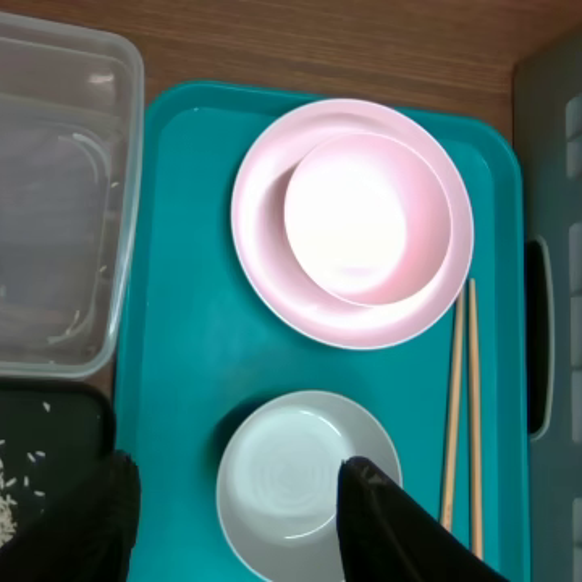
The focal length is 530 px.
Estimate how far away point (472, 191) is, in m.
0.423
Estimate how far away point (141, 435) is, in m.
0.355
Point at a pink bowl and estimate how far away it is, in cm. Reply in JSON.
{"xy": [366, 199], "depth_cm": 39.7}
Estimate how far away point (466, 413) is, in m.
0.399
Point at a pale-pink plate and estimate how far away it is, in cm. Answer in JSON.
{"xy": [348, 325], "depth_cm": 37.7}
